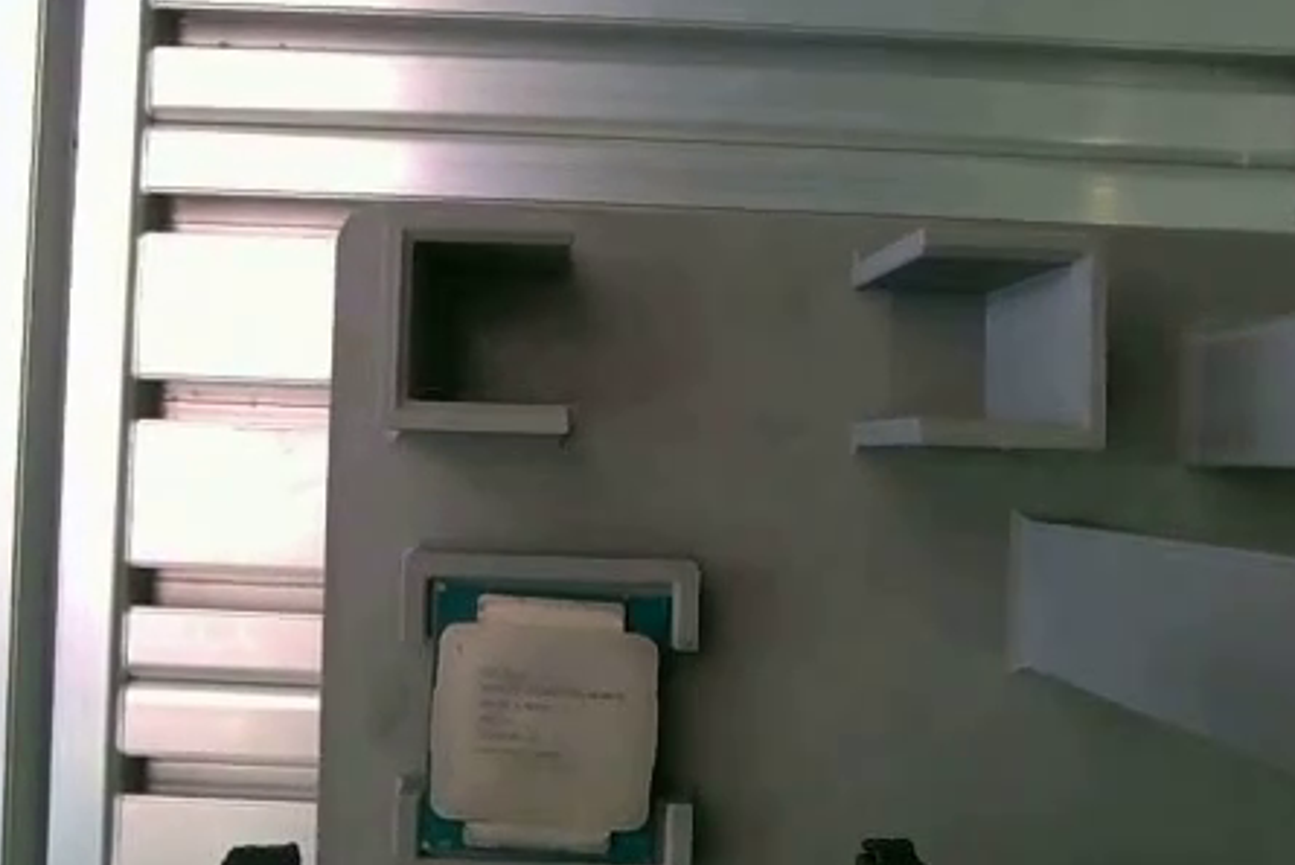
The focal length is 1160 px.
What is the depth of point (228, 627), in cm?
24.5
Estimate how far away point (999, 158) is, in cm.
24.7
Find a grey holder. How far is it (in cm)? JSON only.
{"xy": [1014, 304], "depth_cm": 22.5}
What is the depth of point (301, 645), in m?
0.24
